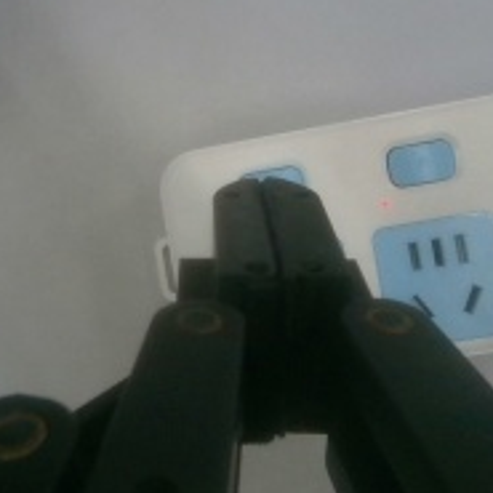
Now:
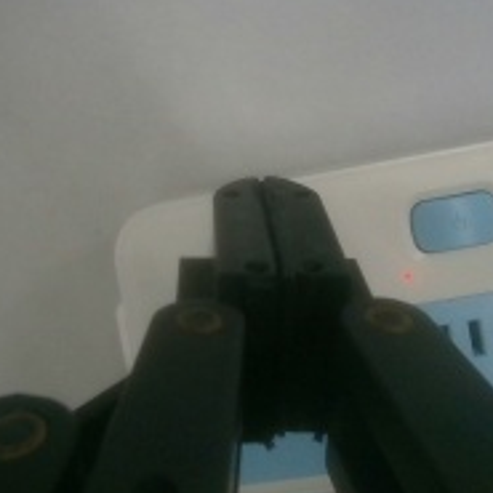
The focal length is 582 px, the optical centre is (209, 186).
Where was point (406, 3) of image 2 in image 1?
[386, 6]
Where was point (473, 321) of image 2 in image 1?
[435, 239]
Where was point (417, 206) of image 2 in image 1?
[391, 151]
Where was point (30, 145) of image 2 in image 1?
[88, 116]
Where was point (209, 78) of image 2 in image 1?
[231, 64]
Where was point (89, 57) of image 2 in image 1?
[137, 47]
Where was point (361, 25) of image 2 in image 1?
[351, 22]
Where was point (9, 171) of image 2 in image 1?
[71, 137]
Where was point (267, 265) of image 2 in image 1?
on the gripper
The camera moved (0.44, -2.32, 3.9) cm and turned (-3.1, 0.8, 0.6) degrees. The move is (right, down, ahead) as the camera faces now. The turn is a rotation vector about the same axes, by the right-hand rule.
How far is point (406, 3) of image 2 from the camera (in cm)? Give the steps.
Same point in image 1: (386, 6)
Lens distortion: small
With the camera's turn undone = (386, 6) rotated by (3.1, -0.8, -0.6) degrees = (378, -30)
Shift in y = -30 - 3 = -33 px
Pixels from centre = -30 - 186 = -216 px
Depth = (focal length · move down - pixels from centre · move ahead) / shift = (582 · (-2.32) - (-216) · 3.9) / (-33) = (-1350.24 - (-842.4)) / (-33) = -507.84 / (-33) = 15.4 cm
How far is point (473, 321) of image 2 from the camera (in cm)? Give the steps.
Same point in image 1: (435, 239)
Lens distortion: small
With the camera's turn undone = (435, 239) rotated by (3.1, -0.8, -0.6) degrees = (425, 205)
Shift in y = 205 - 321 = -116 px
Pixels from centre = 205 - 186 = 19 px
Depth = (focal length · move down - pixels from centre · move ahead) / shift = (582 · (-2.32) - 19 · 3.9) / (-116) = (-1350.24 - 74.1) / (-116) = -1424.34 / (-116) = 12.3 cm
